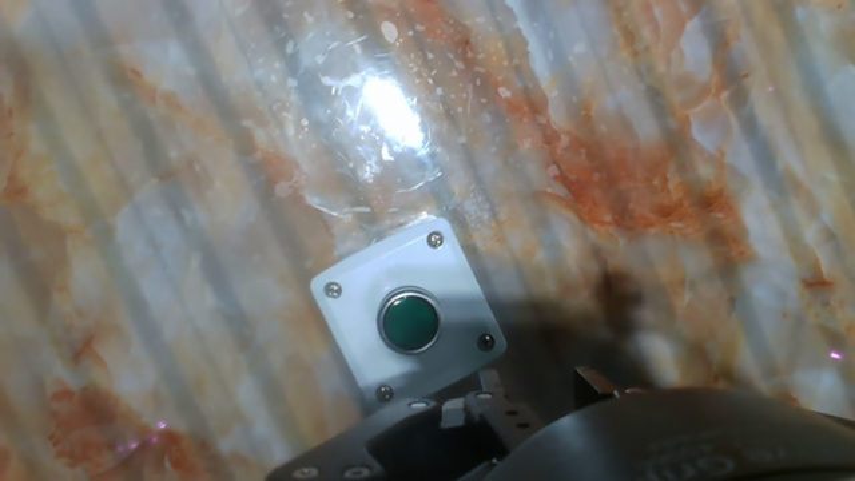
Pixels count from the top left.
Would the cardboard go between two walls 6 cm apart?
No cardboard in this image.

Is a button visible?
Yes.

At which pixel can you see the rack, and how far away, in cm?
Not in frame.

